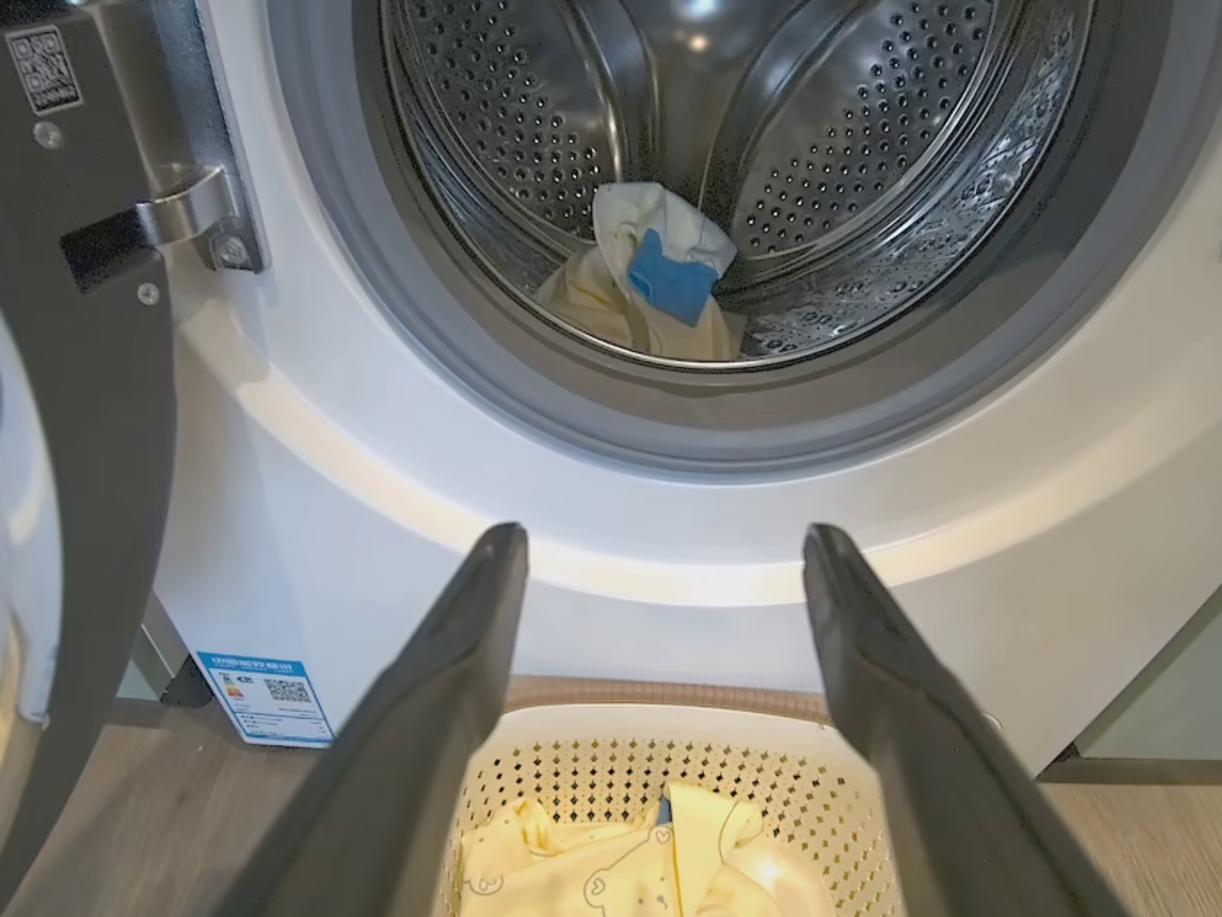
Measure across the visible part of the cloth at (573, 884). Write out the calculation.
True span ≈ 19.1 cm
Edge pixels: (463, 884), (757, 884)
Span in the image = 757 - 463 = 294 px
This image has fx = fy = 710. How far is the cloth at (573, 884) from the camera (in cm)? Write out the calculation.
Distance = focal length * true span / span in the image = 710 * 19.1 / 294 = 46.1 cm
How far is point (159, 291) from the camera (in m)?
0.241
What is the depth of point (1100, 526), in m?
0.352
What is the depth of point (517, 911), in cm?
42.3
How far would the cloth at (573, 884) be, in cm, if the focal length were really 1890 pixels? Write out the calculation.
Distance = focal length * true span / span in the image = 1890 * 19.1 / 294 = 122.8 cm
